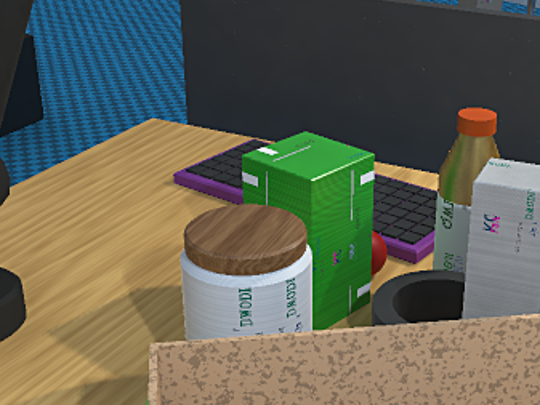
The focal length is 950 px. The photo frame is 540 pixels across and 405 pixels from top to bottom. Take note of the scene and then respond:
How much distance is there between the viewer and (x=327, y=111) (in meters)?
1.185

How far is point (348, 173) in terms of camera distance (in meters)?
0.714

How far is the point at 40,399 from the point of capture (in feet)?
2.229

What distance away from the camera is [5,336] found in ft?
2.450

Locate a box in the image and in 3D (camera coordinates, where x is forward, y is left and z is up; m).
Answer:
[327, 212], at (0.709, -0.043, -0.007)

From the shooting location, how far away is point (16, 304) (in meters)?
0.752

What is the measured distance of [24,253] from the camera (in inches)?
34.77

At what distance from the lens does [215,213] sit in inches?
25.81
